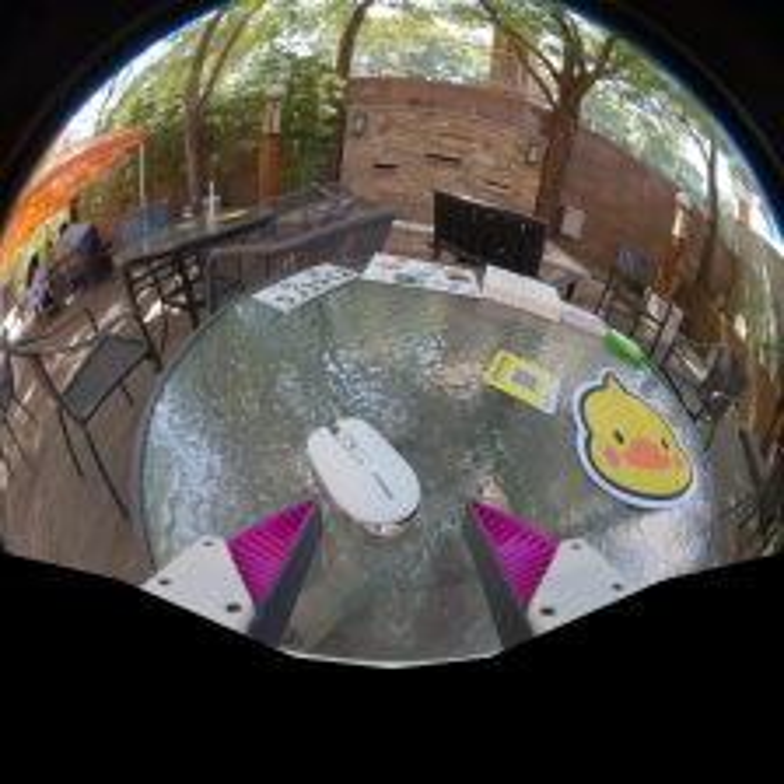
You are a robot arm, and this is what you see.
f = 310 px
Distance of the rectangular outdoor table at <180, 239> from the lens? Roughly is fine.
791 mm
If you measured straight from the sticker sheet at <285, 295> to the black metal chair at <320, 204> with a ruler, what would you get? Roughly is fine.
2100 mm
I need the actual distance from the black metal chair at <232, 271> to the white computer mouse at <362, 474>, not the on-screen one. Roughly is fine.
840 mm
